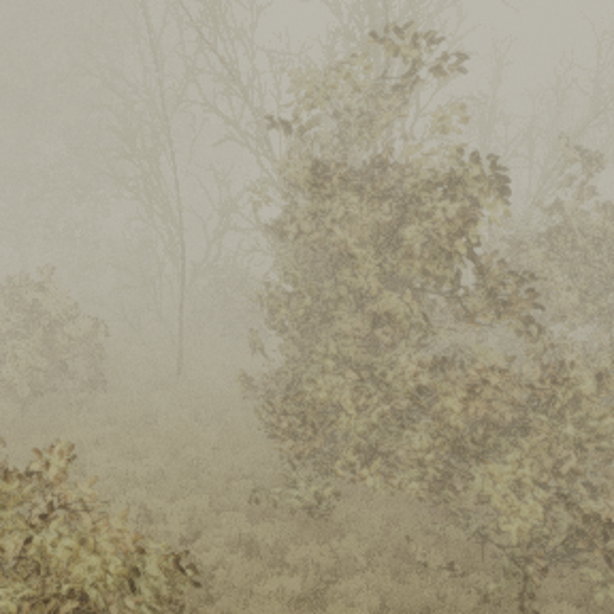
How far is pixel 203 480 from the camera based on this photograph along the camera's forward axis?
1027 cm

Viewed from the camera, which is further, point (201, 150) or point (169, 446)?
point (201, 150)

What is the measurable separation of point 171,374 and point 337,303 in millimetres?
9541

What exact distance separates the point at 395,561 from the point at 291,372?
3.01 meters

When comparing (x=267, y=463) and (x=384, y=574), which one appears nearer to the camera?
(x=384, y=574)

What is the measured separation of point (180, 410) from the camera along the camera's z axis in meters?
13.7

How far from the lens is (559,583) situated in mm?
9011

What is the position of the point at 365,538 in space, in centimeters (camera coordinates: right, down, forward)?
(79, 335, 983)

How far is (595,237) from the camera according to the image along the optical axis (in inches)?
487

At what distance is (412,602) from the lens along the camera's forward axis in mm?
7958

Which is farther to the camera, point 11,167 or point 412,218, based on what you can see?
point 11,167

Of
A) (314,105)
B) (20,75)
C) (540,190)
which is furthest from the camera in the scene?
(20,75)

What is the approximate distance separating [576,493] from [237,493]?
15.3ft

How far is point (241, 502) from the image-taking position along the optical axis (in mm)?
10252

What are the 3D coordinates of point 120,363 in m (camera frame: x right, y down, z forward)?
(-5.01, 1.53, 17.53)

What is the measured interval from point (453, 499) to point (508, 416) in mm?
1559

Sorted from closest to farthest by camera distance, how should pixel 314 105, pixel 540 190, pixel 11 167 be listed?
pixel 314 105 → pixel 540 190 → pixel 11 167

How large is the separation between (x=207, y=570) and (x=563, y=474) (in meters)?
4.36

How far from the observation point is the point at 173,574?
570 centimetres

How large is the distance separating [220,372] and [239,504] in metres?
8.28

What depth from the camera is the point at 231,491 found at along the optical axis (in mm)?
10368

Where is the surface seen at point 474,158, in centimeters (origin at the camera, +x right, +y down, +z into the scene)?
(167, -151, 778)

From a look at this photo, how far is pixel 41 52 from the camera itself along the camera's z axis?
2417 cm
